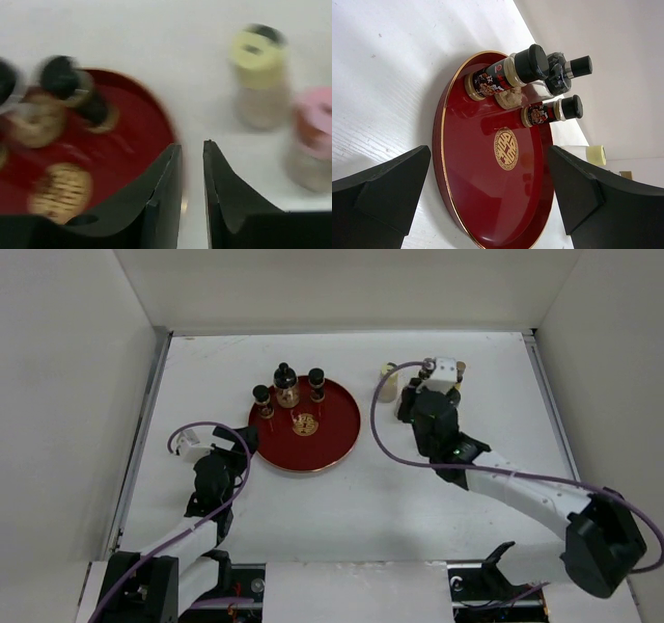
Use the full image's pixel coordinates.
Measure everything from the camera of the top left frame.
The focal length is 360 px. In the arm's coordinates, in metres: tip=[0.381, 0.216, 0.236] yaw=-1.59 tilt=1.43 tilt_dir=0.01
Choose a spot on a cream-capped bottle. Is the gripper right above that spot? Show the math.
Cream-capped bottle: pixel (260, 74)
Spot straight below the gripper: (255, 244)
Offset right in the image ≈ 0.026 m
Offset up in the image ≈ 0.117 m
Image right, in the arm's axes = (cos(yaw), sin(yaw)) = (cos(-1.59), sin(-1.59)) = (-0.019, -1.000)
Image up, in the arm's axes = (-sin(yaw), cos(yaw)) = (1.000, -0.019)
Move = offset right × image right + offset up × image up = 0.026 × (-0.019, -1.000) + 0.117 × (1.000, -0.019) = (0.117, -0.028) m
New position = tip + move = (0.381, 0.216) + (0.117, -0.028) = (0.498, 0.188) m
Length of the move = √(0.117² + (-0.028)²) = 0.120 m
Lined up (within 0.02 m)? 0.120 ≥ 0.02, so no
